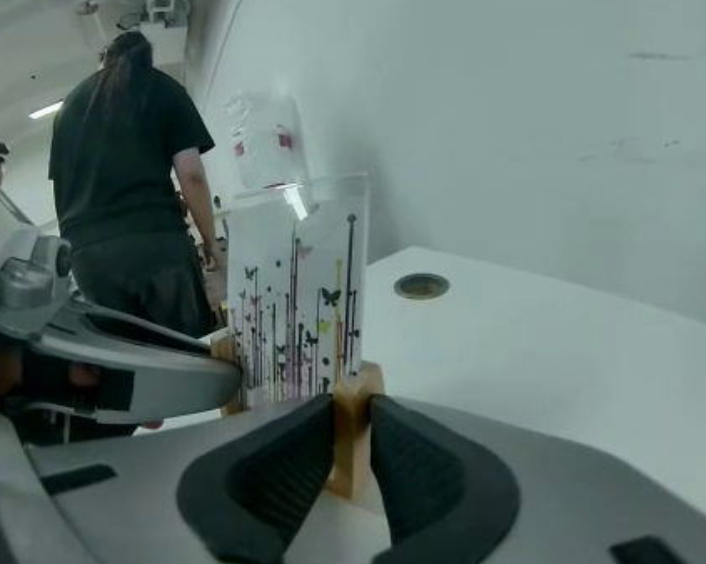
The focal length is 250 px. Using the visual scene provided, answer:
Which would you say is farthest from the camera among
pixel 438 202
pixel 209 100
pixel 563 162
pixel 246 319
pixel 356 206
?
pixel 209 100

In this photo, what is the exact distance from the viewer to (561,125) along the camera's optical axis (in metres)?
0.31

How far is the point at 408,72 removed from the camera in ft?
1.62

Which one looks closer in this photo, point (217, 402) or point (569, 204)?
point (217, 402)

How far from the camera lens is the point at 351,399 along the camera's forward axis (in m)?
0.11

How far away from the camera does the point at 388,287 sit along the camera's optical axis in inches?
12.52

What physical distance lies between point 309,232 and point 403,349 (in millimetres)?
145

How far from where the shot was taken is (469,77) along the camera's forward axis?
0.39 meters

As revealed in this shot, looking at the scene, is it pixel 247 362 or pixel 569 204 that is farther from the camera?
pixel 569 204

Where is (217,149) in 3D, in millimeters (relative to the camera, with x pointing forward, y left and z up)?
(2611, 1648, 1603)

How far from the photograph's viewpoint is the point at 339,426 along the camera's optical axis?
10.8cm

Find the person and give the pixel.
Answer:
[131, 182]

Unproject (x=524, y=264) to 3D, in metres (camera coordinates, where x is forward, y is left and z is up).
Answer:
(0.471, -0.361, 0.034)

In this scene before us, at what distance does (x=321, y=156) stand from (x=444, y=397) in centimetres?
99.6

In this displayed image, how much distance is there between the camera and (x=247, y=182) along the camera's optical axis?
1064 millimetres

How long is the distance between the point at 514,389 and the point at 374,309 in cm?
16.1

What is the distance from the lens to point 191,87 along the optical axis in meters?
3.13

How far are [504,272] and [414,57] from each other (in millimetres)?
540

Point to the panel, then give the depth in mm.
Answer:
(296, 284), 119 mm
